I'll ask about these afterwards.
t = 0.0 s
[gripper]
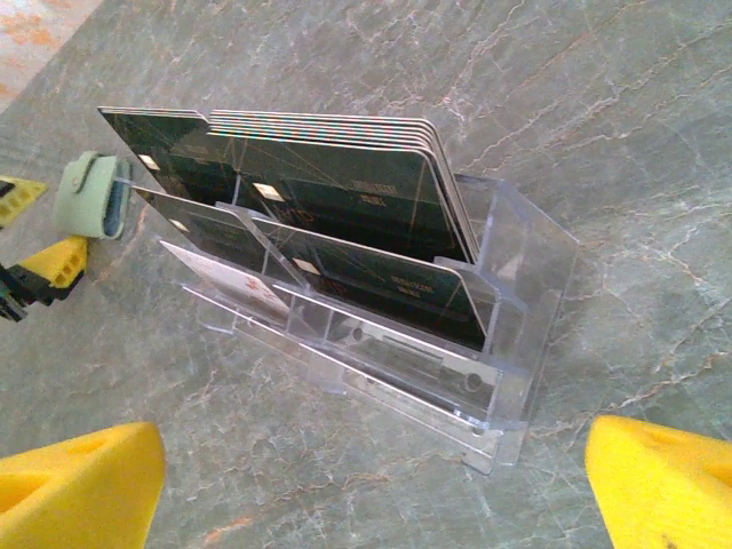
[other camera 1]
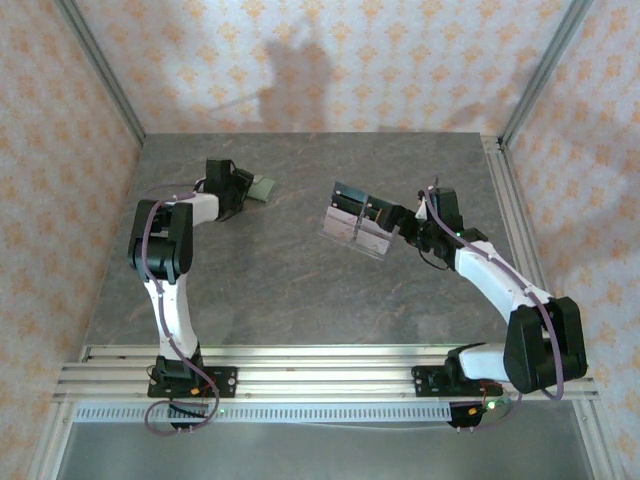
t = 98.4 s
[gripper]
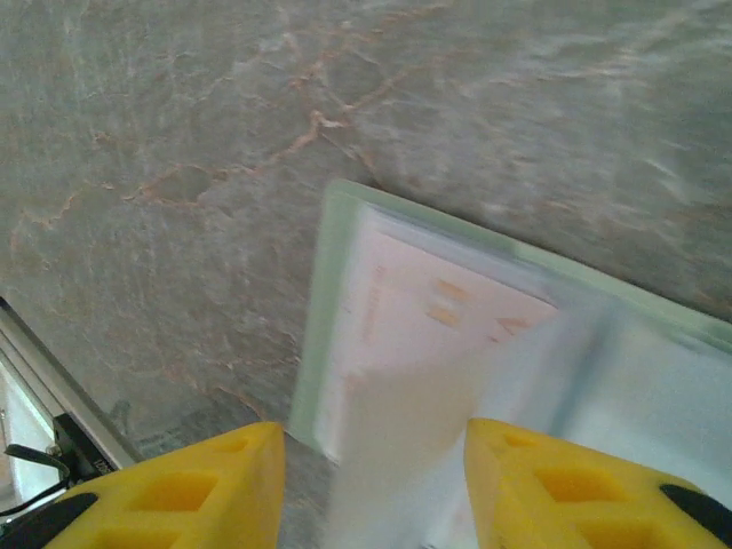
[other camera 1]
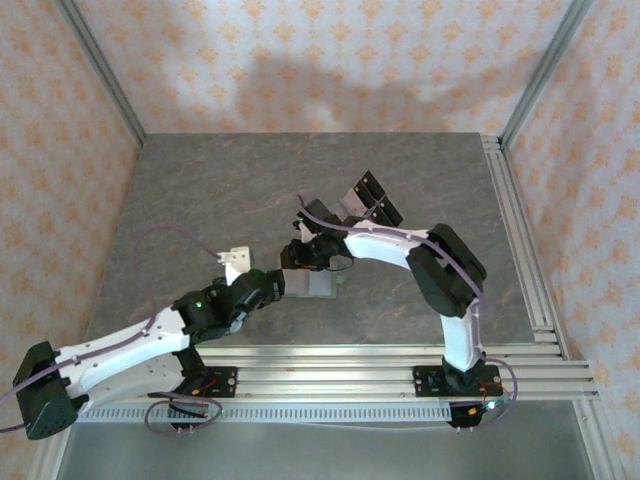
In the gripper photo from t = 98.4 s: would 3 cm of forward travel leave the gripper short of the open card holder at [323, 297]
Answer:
Yep
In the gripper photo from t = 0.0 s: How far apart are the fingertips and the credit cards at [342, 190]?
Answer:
I estimate 7.0 cm.
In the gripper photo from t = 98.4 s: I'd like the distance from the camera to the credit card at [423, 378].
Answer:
It's 12.9 cm away.
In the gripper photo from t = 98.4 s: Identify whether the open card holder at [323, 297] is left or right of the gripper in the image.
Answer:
Left!
